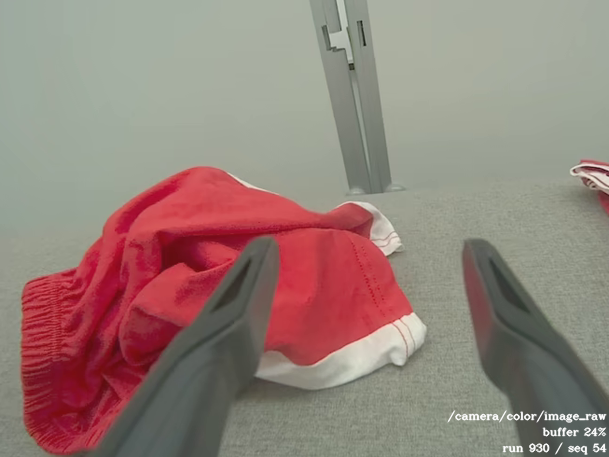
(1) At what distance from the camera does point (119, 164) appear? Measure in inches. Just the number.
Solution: 34.1
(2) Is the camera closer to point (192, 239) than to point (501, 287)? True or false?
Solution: False.
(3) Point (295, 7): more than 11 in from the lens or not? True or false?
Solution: True.
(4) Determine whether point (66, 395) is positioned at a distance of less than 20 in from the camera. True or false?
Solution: True.
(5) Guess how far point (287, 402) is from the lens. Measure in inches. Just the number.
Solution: 9.8
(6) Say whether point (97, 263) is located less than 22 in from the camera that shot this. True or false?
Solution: True.
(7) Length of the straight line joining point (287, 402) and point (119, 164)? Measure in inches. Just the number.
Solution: 28.6
